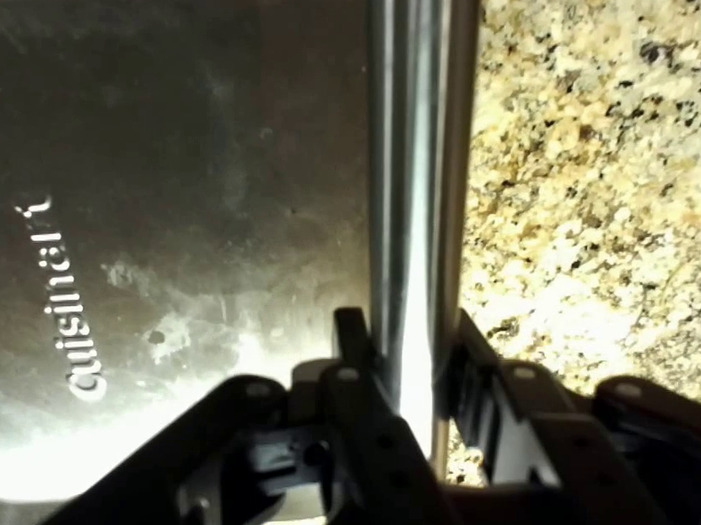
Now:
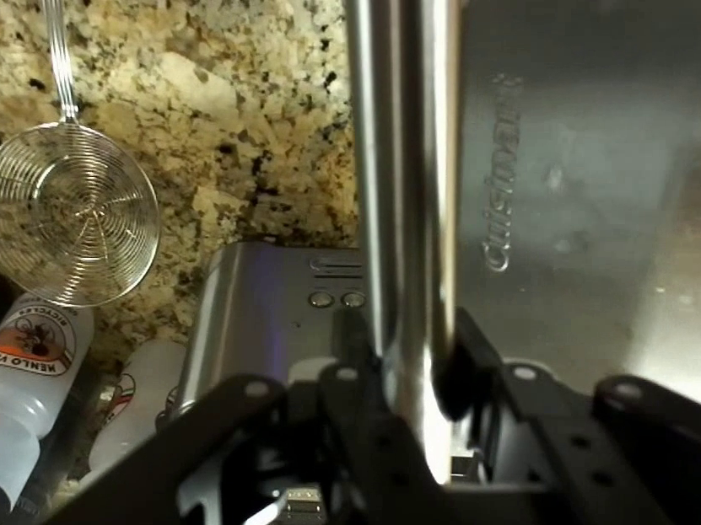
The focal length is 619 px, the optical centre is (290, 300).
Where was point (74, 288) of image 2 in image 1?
out of view
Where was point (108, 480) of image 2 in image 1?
on the gripper
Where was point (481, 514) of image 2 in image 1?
on the gripper
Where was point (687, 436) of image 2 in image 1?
on the gripper
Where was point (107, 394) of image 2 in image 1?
out of view
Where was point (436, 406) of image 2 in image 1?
moved
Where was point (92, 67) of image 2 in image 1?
out of view
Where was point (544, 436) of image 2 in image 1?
on the gripper
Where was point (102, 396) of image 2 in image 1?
out of view
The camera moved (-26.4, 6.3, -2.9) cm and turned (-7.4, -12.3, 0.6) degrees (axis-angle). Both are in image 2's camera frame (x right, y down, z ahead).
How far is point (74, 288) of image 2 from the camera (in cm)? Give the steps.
Same point in image 1: out of view, so can't triangulate
Estimated depth ≈ 51.9 cm
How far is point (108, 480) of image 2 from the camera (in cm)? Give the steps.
Same point in image 1: it moves with the camera, so can't triangulate
Estimated depth ≈ 9.4 cm
